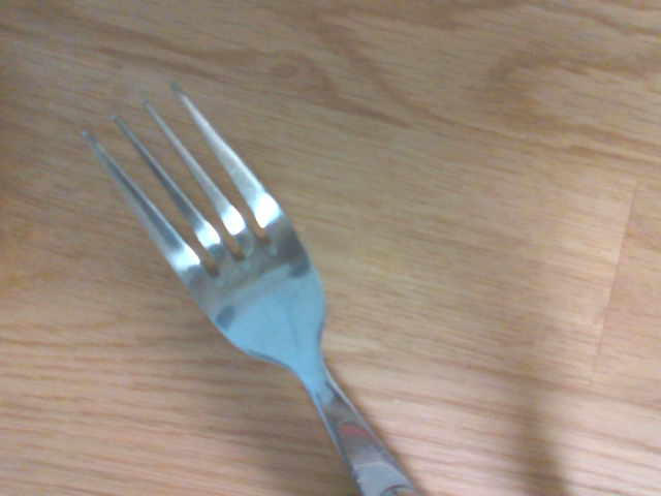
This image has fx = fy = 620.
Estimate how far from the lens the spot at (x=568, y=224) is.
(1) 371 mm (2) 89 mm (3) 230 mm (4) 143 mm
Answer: 4
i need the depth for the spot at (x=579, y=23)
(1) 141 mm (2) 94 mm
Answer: 1
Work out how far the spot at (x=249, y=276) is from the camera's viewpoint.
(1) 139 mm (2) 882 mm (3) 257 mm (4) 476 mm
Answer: 1
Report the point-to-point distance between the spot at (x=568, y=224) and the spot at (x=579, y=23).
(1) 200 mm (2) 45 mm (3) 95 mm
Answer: 2
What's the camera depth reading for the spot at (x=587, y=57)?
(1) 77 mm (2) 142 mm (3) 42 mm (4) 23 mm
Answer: 2
